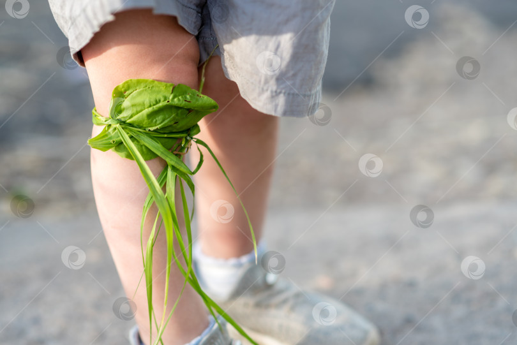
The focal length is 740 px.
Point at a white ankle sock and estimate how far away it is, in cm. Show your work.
Location: (221, 270)
Edge pixels: (197, 277), (263, 251)
Apparent size = sqrt((263 - 197)^2 + (277 - 251)^2) = 71 px
Physical size: about 7.0 cm
Depth = focal length * physical size / apparent size = 740 * 7.0 / 71 = 73.0 cm
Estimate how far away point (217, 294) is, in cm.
73.4
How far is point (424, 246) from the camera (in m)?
0.92
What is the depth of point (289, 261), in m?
0.95
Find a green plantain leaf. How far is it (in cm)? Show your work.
Location: (159, 104)
Edge pixels: (112, 102), (216, 110)
Apparent size = sqrt((216 - 112)^2 + (110 - 102)^2) = 104 px
Physical size: about 7.7 cm
Depth = focal length * physical size / apparent size = 740 * 7.7 / 104 = 54.8 cm
